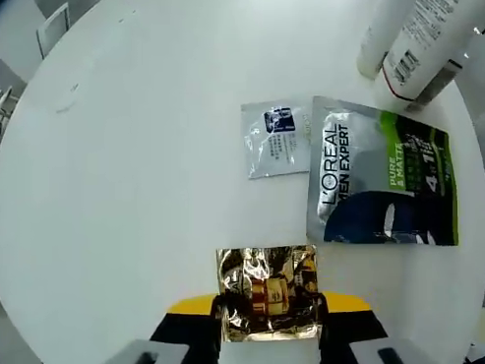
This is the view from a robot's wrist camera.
how wide is the small white sachet seen at <276, 140>, more than 10 centimeters?
no
Out of the white round table seen at <141, 161> and the crinkled gold sachet seen at <269, 299>, which one is the farther away?
the white round table
